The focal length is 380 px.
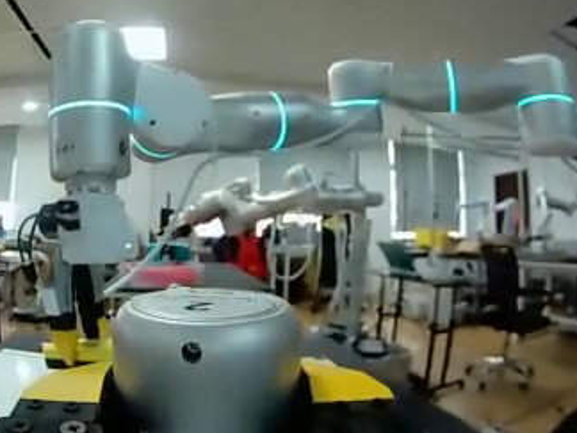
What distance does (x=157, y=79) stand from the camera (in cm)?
42.4

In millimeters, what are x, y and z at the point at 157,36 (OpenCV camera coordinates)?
(-1054, -1533, 2789)

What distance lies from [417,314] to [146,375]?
13.626 feet

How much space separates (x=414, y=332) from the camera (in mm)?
3286

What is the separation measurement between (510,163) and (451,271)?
390.1 cm

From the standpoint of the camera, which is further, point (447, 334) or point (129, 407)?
point (447, 334)

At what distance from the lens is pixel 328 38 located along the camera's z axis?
3104mm

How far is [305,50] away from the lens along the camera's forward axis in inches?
131.66

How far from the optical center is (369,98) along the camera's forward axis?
0.689m

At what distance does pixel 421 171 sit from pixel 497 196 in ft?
4.669

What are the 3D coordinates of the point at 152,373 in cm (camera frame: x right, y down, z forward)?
(-2.9, 3.5, 7.4)

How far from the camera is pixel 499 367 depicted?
7.281 feet

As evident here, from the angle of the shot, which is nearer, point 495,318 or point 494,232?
point 495,318

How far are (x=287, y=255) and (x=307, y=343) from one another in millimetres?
3634

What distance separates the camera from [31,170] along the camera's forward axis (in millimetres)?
3963

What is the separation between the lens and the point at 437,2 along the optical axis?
95.22 inches

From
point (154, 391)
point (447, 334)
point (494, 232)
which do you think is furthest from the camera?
point (494, 232)

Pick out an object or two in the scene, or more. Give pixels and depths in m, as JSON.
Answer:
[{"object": "probe", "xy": [207, 423], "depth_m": 0.073}]
